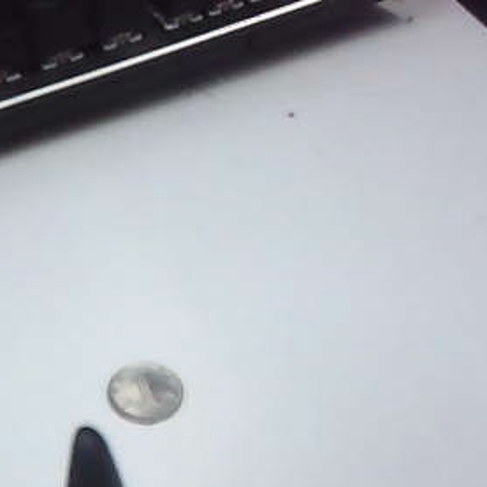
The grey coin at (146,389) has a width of 2 centimetres.
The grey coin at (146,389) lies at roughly 20 centimetres from the camera.
